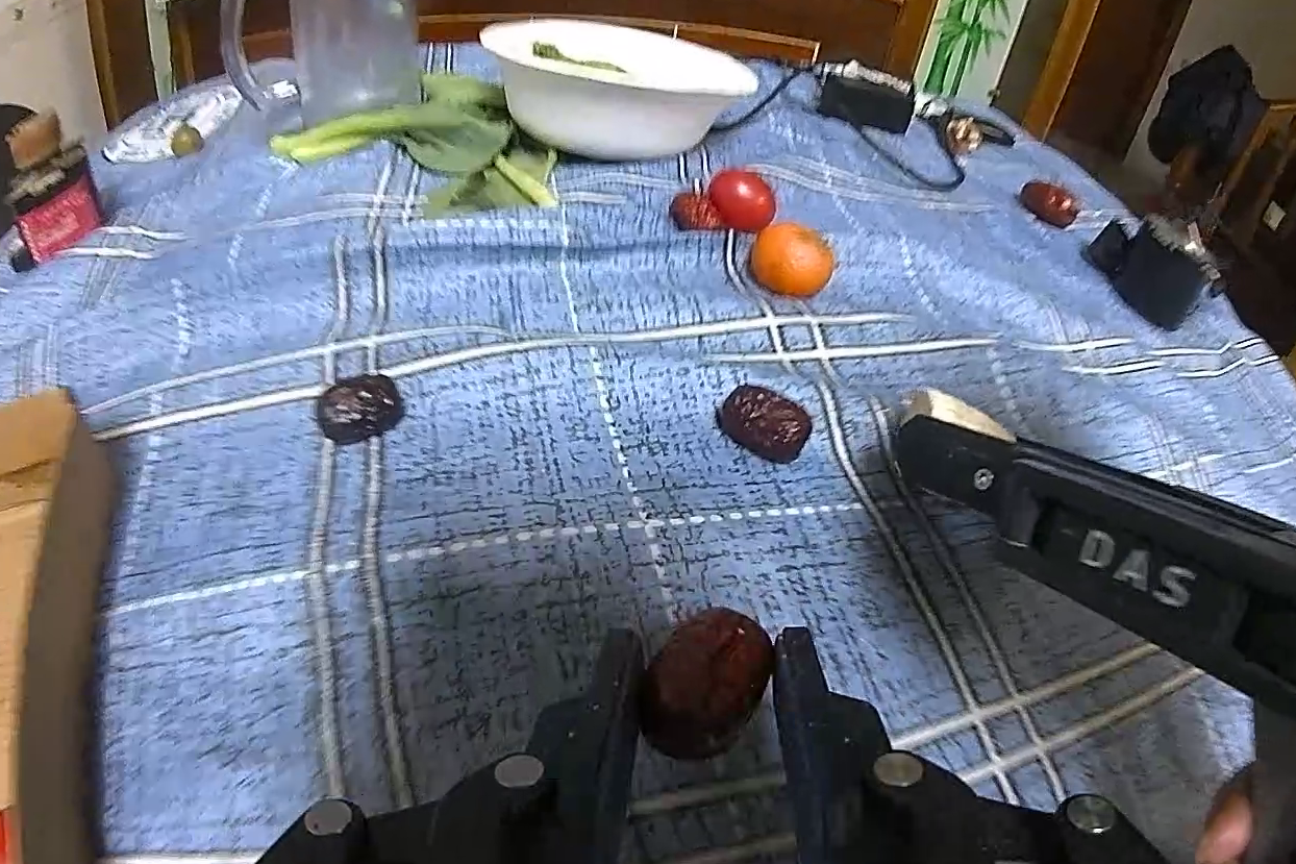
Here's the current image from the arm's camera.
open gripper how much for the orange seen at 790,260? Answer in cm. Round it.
Maybe 3 centimeters.
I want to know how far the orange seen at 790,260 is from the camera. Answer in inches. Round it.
Estimated at 9 inches.
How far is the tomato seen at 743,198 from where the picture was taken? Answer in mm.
Roughly 260 millimeters from the viewpoint.
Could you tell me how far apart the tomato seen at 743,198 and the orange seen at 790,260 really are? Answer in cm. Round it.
About 5 centimeters apart.
